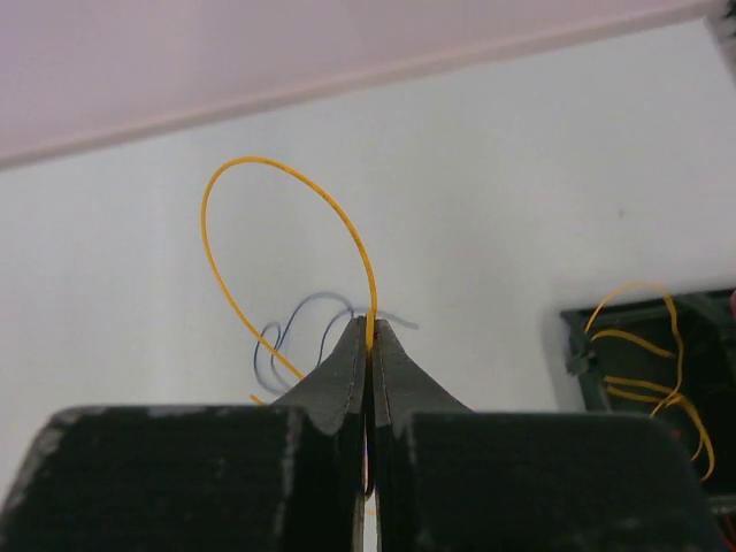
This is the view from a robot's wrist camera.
[INFO] distant one of pixel column 317, row 384, pixel column 475, row 83: pixel column 475, row 83
[INFO] distant one of pixel column 395, row 92, pixel column 625, row 213: pixel column 395, row 92
[INFO] distant one of pixel column 651, row 238, pixel column 129, row 113: pixel column 129, row 113
